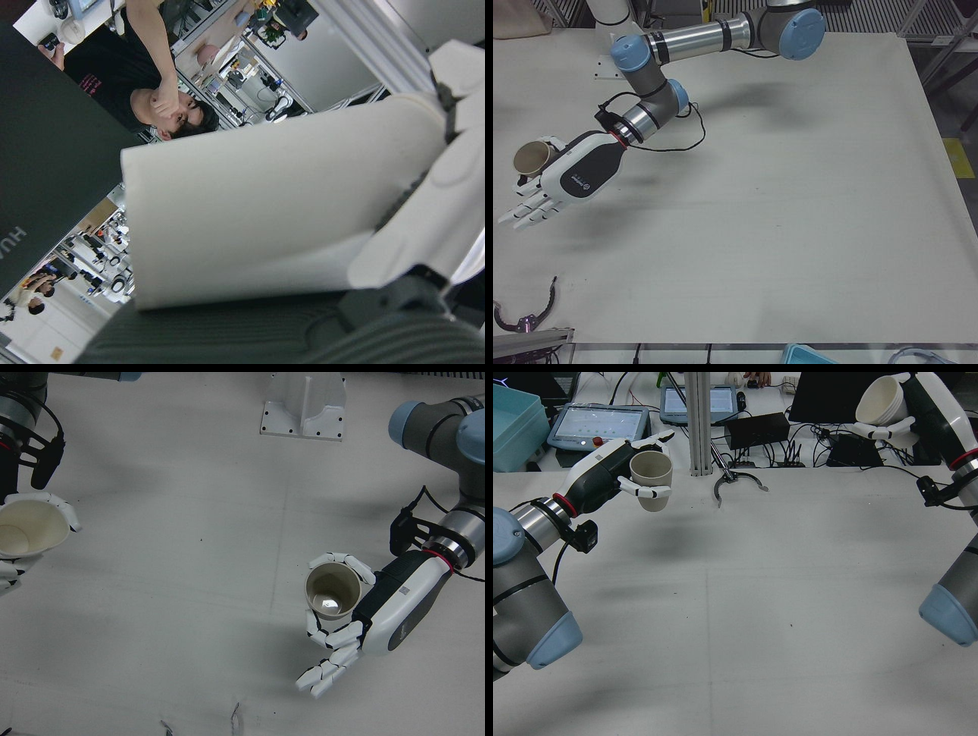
- Of the two, point column 16, row 139 and the person at column 163, row 98, which is closest to the camera?
- Point column 16, row 139.
- distance camera point column 433, row 341
[cm] No need to be exact. Say it as you would aloud.
- Seven centimetres.
- Distance of the white cup at column 280, row 205 from the lens? [cm] No need to be exact. Say it as you would aloud.
- Ten centimetres.
- Depth to point column 141, row 315, please. [cm] No need to be exact. Say it as you would aloud.
- Ten centimetres.
- How far would I have to move to get from the white cup at column 280, row 205 to the person at column 163, row 98 in a straight line? [cm] No need to be exact. Say it as you would aloud.
- One hundred ten centimetres.
- Determine whether point column 179, row 276 is positioned farther from the camera than point column 24, row 158. Write 1 for yes and 0 for no.
- 0
- Point column 312, row 275 nearer to the lens than point column 148, row 32? Write 1 for yes and 0 for no.
- 1
- Please determine how far apart point column 141, row 315 and point column 16, row 139 are. [cm] No need to be exact. Say it as you would aloud.
- Fifty-three centimetres.
